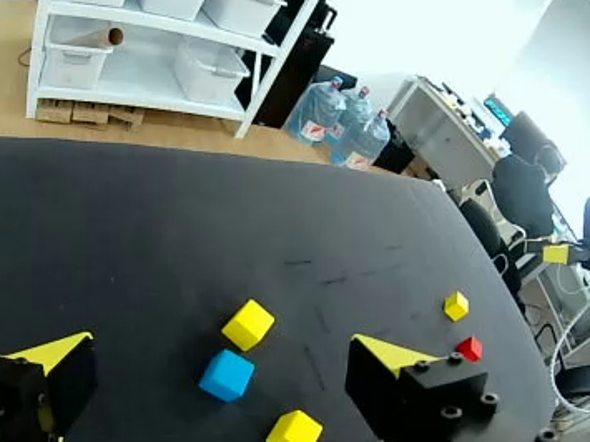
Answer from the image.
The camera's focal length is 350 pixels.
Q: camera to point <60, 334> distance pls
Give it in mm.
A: 218
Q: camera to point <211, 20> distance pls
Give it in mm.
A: 1394
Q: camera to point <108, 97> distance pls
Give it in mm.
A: 1332
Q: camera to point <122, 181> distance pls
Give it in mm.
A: 350
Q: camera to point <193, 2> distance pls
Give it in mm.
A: 1196
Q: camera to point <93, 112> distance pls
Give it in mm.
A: 1359
